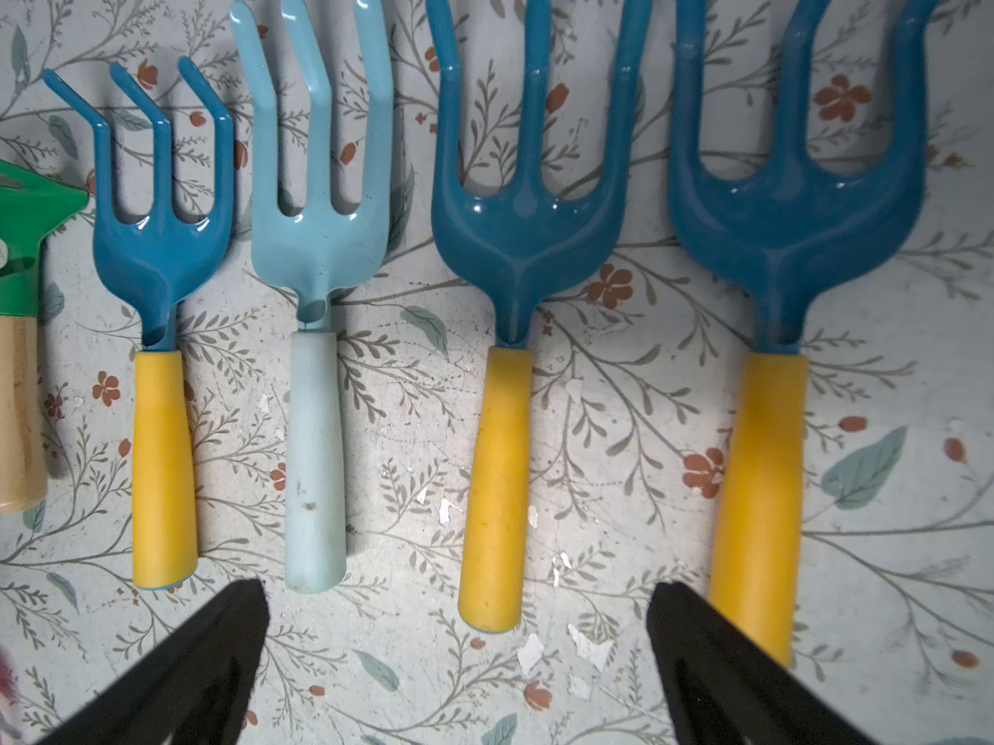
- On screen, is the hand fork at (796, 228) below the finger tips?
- No.
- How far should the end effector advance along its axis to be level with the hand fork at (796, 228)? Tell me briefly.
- The hand fork at (796, 228) is 8.2 cm ahead.
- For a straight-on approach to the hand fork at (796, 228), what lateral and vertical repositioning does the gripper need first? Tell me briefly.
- Go 11.0 cm to the right and 6.4 cm up.
